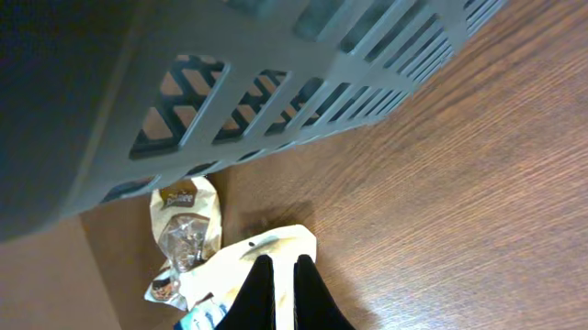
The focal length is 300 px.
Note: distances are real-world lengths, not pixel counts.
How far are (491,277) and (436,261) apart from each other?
0.04m

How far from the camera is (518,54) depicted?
8.20 inches

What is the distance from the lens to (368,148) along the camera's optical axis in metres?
0.28

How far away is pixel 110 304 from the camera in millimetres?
670

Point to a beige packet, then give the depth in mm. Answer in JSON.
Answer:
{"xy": [275, 247], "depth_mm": 333}

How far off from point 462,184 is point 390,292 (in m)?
0.12

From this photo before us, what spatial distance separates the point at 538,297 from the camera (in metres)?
0.22

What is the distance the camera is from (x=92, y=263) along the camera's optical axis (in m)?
0.69

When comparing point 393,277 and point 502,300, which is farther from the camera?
point 393,277

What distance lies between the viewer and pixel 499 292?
0.23 meters

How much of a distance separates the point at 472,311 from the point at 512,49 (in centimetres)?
20.6

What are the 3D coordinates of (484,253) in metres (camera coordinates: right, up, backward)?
(0.150, -0.069, -0.234)

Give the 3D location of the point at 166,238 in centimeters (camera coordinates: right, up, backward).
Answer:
(-17.0, -9.7, -39.6)

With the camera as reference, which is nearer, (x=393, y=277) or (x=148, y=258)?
(x=393, y=277)

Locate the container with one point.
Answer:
[230, 82]

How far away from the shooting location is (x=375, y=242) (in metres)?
0.29

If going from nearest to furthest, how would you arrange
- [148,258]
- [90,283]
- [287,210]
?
[287,210], [148,258], [90,283]

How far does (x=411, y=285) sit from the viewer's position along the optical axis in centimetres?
27.0

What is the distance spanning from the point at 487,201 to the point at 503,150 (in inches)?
1.58
